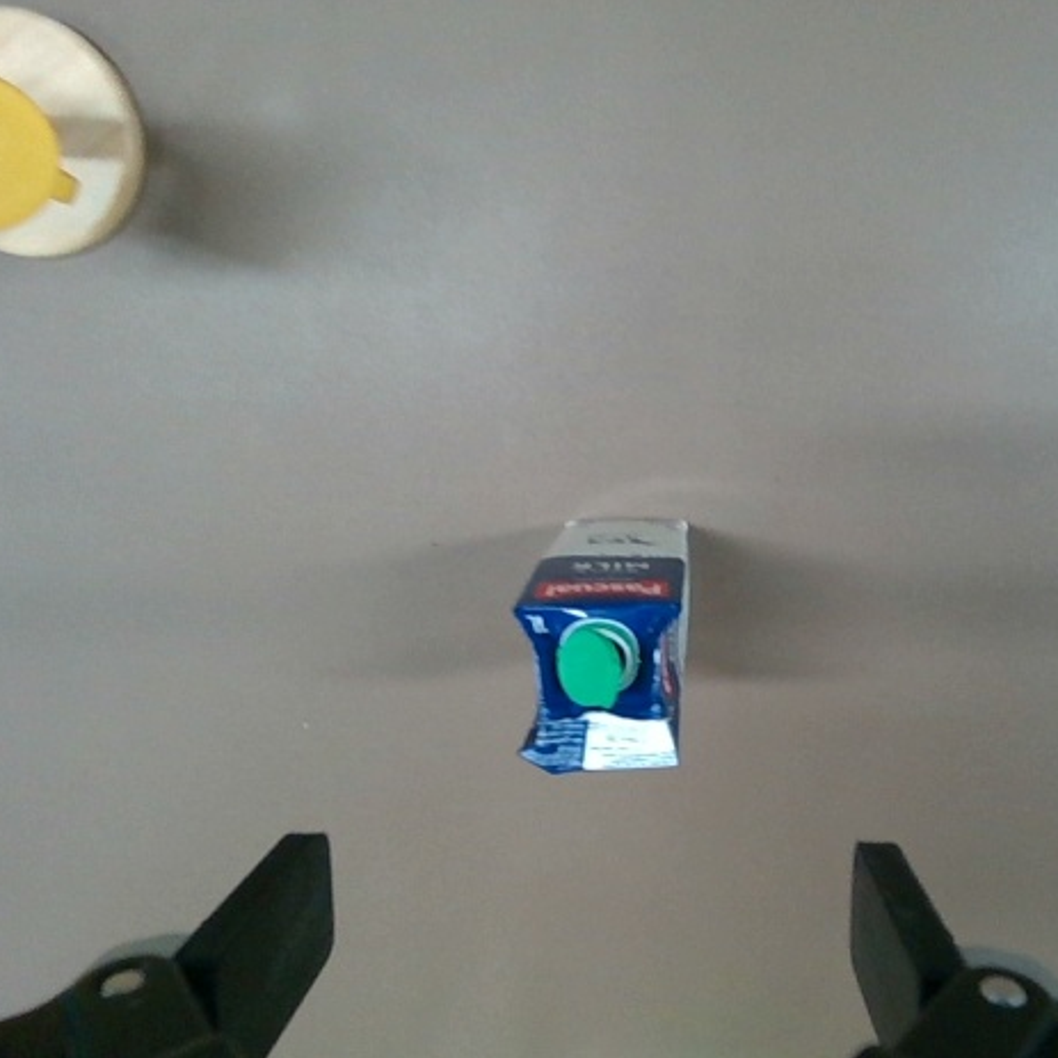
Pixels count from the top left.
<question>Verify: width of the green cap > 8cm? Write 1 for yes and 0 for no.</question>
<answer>0</answer>
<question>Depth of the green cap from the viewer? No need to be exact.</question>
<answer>Close to 36cm.</answer>
